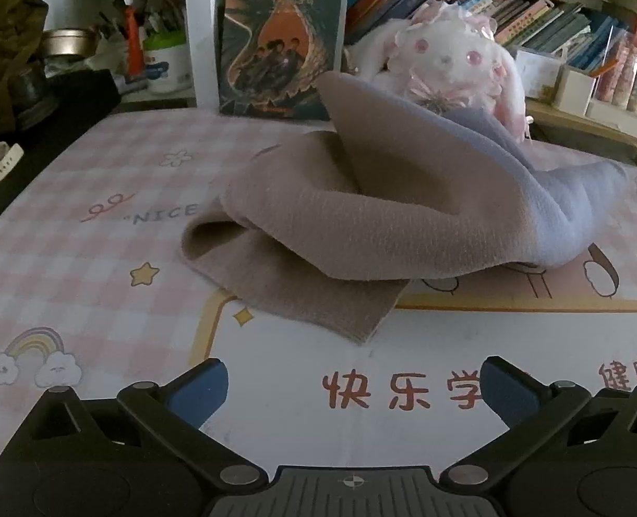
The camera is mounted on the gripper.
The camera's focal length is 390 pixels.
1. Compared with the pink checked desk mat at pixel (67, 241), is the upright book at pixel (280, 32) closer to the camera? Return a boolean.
false
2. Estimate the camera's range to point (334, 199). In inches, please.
8.8 inches
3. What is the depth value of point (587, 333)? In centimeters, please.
24.3 centimeters
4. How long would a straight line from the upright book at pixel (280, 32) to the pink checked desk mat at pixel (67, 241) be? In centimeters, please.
34.5 centimeters
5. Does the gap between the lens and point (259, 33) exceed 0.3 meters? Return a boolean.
true
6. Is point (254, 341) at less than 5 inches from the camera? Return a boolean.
false
